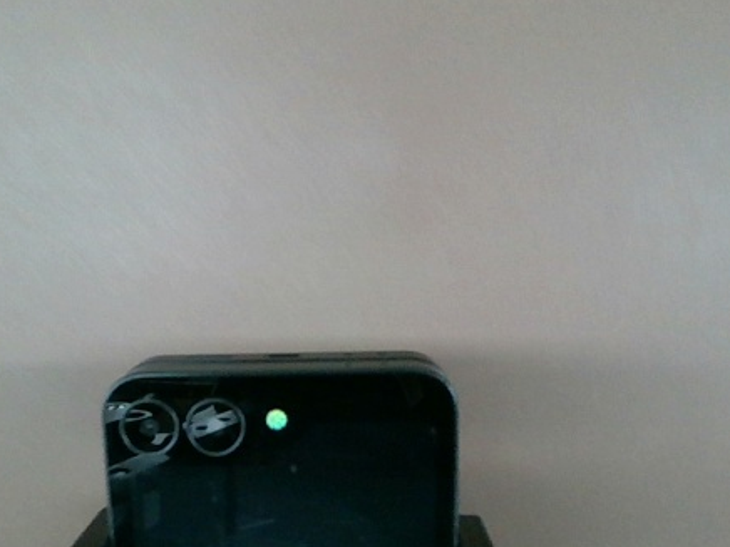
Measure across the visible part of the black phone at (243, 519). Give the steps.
True size: about 7.0 cm
Edges: (111, 519), (456, 519)
Size in the image = 456 - 111 = 345 px
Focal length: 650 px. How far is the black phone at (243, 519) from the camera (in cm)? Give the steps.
Distance = focal length * true size / size in the image = 650 * 7.0 / 345 = 13.2 cm
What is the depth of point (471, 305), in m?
0.246
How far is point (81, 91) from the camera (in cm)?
22.8
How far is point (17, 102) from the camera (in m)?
0.225
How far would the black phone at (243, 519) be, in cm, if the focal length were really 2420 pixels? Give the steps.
Distance = focal length * true size / size in the image = 2420 * 7.0 / 345 = 49.1 cm
